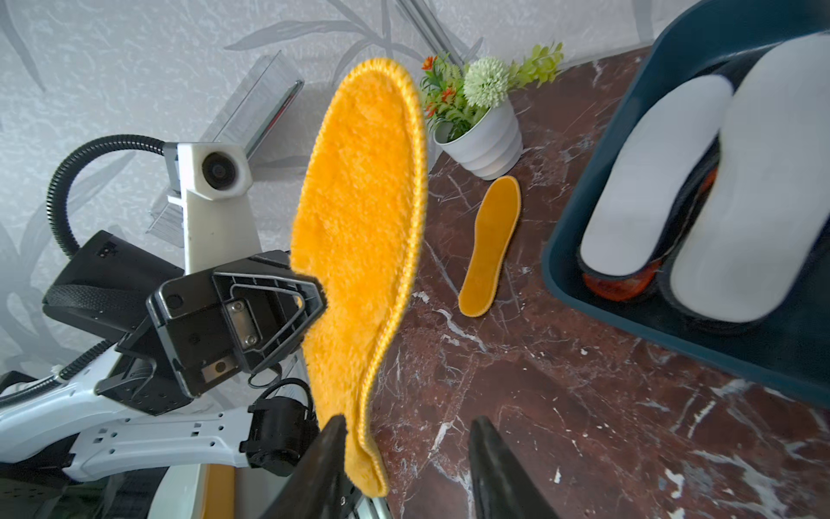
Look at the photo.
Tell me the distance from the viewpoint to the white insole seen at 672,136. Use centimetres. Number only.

29.3

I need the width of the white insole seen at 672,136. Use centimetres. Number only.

6.9

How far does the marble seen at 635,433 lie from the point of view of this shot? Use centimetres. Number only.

24.8

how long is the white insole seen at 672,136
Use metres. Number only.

0.229

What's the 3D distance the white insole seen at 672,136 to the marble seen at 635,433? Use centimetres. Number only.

26.8

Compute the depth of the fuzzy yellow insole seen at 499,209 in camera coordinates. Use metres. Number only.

0.474

